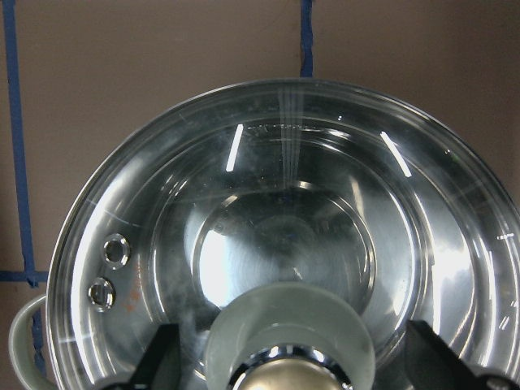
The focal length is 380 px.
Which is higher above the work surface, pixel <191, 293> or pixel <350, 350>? pixel <350, 350>
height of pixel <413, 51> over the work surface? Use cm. 0.0 cm
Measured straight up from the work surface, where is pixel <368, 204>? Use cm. 5.6 cm
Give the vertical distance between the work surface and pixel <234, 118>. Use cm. 12.2 cm
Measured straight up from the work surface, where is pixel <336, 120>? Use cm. 12.1 cm
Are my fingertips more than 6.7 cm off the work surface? yes
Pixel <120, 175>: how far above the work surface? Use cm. 12.9 cm
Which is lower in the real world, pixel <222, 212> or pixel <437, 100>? pixel <437, 100>
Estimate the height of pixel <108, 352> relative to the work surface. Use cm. 12.0 cm
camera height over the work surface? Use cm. 31.5 cm
